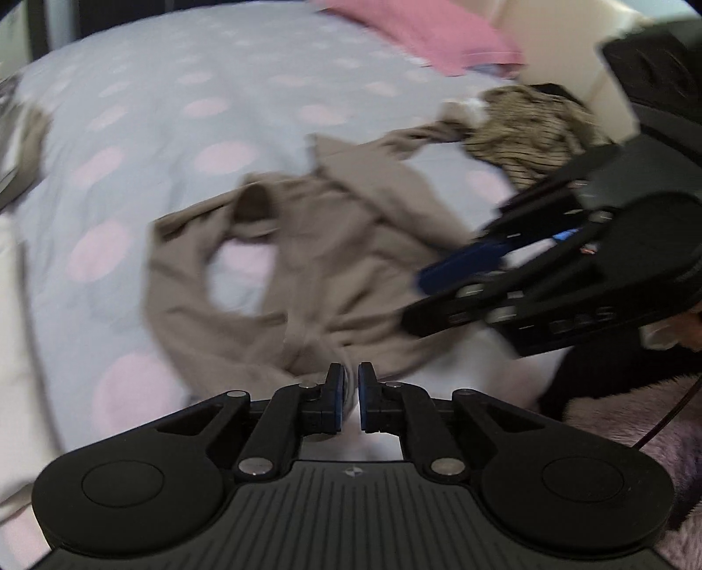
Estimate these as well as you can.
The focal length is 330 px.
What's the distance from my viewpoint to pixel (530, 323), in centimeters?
The depth is 10.7 centimeters.

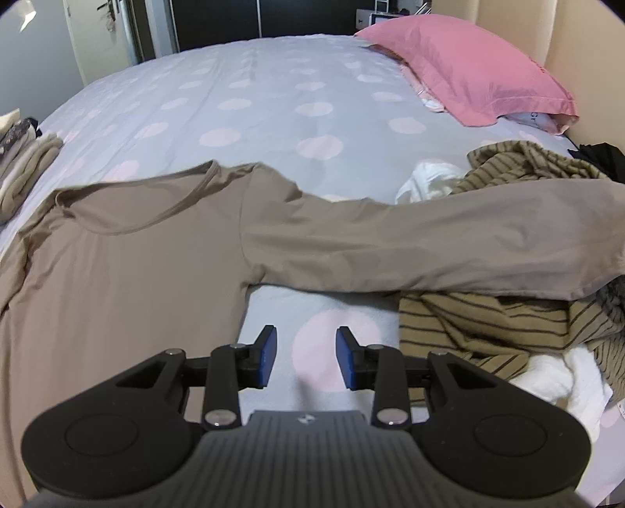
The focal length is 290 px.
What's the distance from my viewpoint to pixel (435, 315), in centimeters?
The depth is 21.1 centimeters.

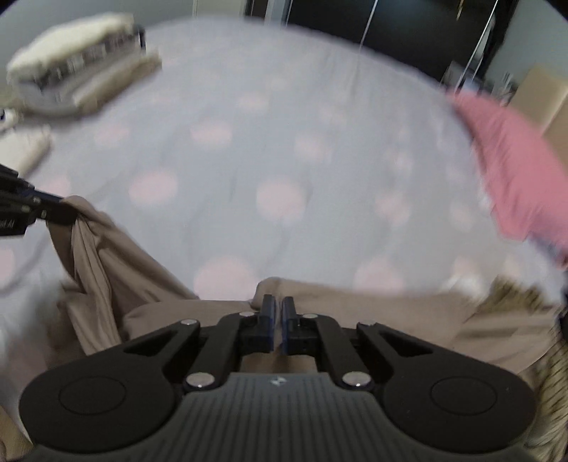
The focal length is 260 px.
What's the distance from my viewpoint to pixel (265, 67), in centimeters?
The depth is 65.0 centimeters.

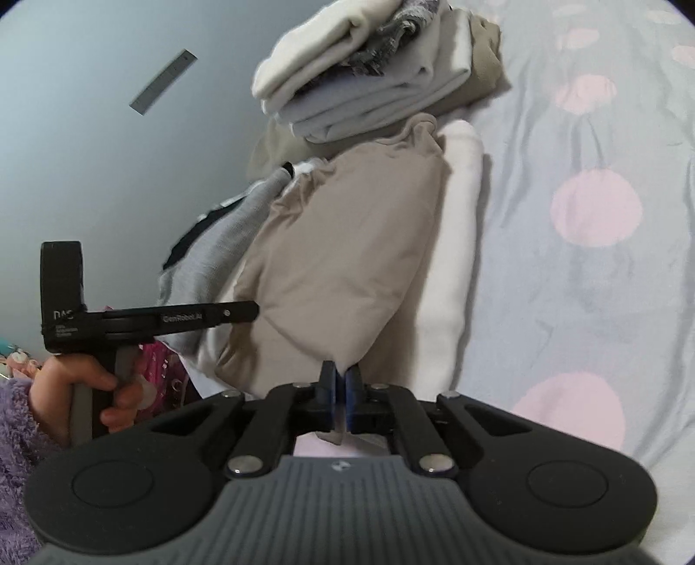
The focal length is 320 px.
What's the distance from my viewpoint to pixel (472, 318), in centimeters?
The depth is 20.8 centimeters.

